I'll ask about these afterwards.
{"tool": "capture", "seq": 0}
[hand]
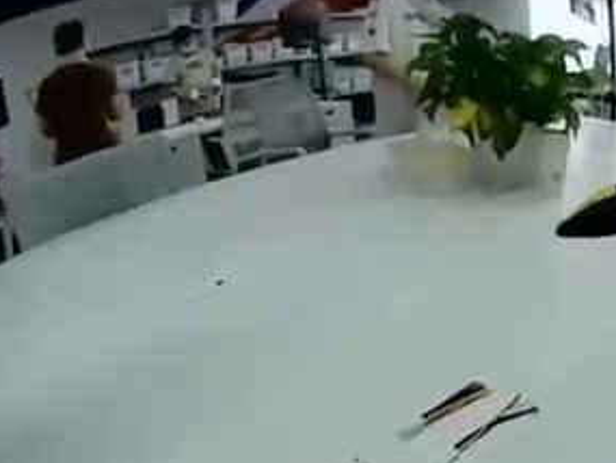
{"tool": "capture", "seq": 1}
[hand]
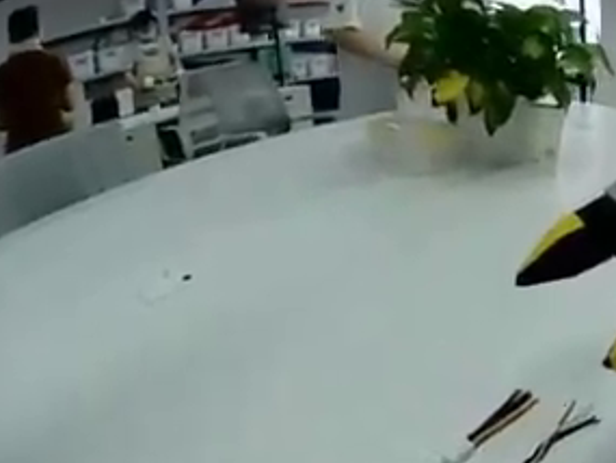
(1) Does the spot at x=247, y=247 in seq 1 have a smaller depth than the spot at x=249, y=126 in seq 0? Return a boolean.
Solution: True
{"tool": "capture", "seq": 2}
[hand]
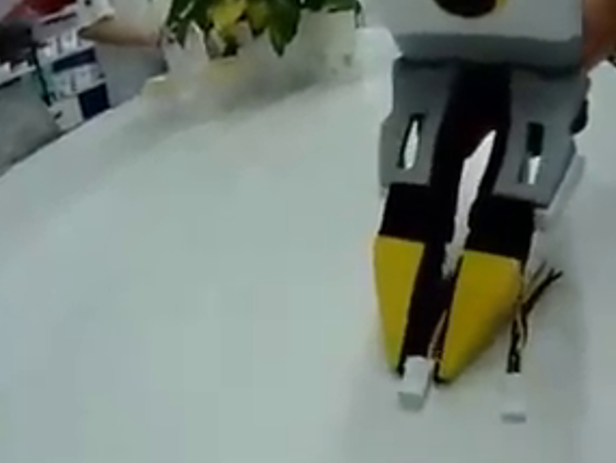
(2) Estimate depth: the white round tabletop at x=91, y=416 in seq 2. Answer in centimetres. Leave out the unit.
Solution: 17.7
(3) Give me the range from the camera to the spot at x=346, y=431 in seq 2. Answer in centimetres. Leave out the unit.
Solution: 14.6
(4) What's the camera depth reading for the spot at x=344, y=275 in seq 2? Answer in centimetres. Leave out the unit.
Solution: 23.0
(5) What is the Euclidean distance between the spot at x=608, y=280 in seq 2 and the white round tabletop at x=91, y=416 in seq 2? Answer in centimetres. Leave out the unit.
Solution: 25.0
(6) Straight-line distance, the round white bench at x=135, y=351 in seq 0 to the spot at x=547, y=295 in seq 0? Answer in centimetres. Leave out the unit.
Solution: 44.5
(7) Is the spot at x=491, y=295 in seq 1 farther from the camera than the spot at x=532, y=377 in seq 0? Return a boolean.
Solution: True
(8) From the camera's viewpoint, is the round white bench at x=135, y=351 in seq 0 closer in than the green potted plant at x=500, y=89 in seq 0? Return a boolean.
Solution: True
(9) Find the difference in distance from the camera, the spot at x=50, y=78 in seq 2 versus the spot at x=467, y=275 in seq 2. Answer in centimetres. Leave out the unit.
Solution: 405.7
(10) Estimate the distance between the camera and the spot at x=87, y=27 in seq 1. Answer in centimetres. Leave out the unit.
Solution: 416.3
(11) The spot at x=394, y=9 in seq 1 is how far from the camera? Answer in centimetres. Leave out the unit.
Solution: 137.2
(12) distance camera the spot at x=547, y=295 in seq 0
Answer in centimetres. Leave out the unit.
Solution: 43.1
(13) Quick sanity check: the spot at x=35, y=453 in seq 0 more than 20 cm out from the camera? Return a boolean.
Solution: True
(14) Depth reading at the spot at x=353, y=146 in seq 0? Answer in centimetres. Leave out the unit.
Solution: 139.6
